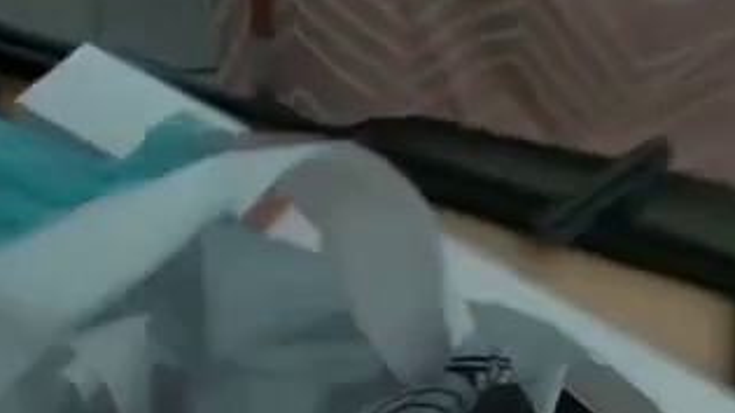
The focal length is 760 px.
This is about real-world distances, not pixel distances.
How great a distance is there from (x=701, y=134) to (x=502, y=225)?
0.886m

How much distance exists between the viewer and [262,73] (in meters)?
1.273

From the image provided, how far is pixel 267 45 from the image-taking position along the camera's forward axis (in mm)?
1226

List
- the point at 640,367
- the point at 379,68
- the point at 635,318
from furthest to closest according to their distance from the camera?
the point at 379,68 → the point at 635,318 → the point at 640,367

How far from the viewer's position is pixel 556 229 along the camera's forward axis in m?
0.418

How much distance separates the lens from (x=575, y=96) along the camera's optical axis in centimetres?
116.5

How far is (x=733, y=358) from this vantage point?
0.404 meters

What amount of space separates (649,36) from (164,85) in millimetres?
813

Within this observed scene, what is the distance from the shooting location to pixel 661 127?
3.881ft

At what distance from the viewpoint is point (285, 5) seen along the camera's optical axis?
115.3 cm

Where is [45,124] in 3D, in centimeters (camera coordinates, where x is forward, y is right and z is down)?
(39.5, -15.6, -3.8)

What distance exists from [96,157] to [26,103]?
0.147 ft

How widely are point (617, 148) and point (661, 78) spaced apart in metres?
0.171

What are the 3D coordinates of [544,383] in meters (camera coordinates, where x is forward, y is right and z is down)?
(0.096, 0.023, 0.023)

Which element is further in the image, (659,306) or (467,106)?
(467,106)

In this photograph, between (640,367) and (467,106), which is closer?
(640,367)

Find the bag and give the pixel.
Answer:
[164, 327]

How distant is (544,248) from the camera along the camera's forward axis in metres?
0.430
